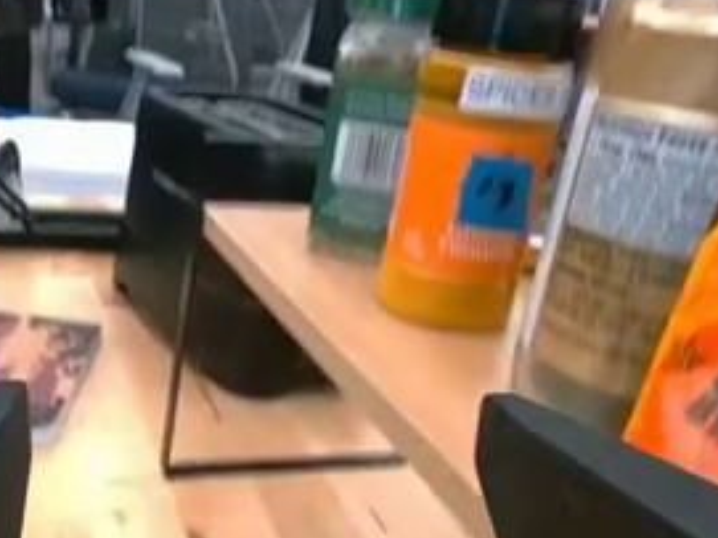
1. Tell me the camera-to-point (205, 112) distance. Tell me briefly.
It's roughly 57.2cm from the lens.
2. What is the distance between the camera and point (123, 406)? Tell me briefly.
49.6cm from the camera.
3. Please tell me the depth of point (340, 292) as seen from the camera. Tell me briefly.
31.6cm from the camera.
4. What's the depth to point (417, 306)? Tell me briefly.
That's 29.7cm.
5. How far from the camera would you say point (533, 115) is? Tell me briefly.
Its depth is about 27.8cm.
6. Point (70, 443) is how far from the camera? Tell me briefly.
I'd say 44.4cm.
